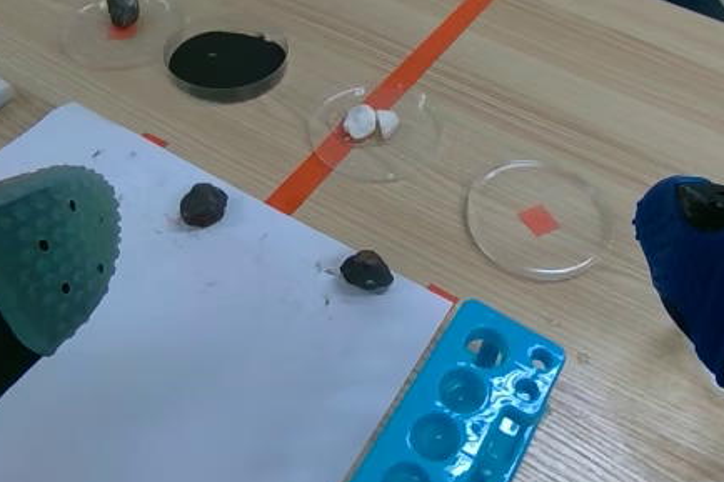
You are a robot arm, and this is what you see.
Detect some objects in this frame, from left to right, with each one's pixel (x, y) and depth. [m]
black rock: [204, 205]; 0.380 m
petri dish with black powder: [229, 59]; 0.487 m
white stone: [359, 122]; 0.442 m
black rock: [366, 271]; 0.362 m
white stone: [387, 122]; 0.448 m
clear glass petri dish: [414, 145]; 0.451 m
clear glass petri dish: [537, 220]; 0.418 m
red plastic object: [537, 219]; 0.419 m

